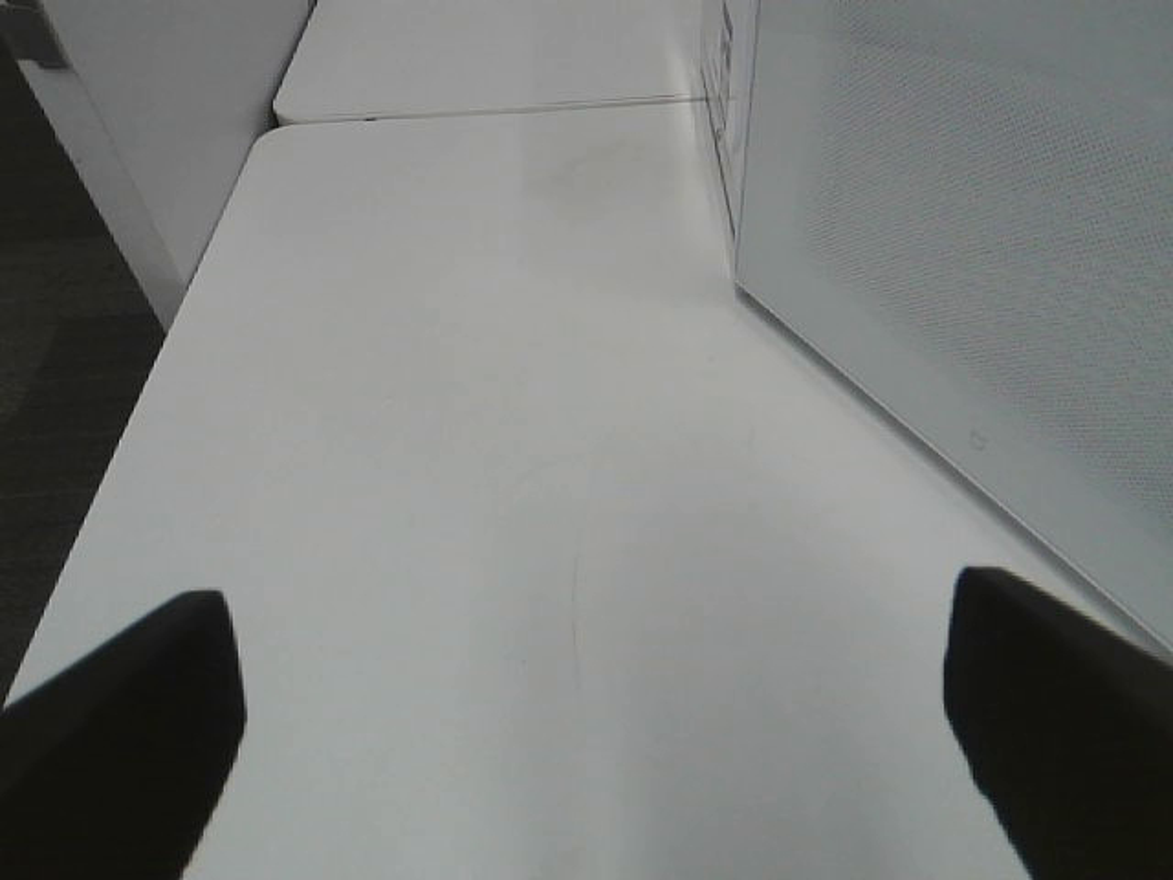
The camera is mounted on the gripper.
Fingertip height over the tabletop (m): 0.26
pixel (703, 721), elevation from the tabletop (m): 0.00
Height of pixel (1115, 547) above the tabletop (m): 0.03
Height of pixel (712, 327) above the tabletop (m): 0.00
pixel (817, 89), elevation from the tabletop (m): 0.15
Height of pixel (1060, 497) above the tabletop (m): 0.04
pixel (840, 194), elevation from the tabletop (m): 0.11
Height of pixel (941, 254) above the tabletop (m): 0.12
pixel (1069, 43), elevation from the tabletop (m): 0.22
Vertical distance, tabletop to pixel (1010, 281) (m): 0.13
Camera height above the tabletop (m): 0.37
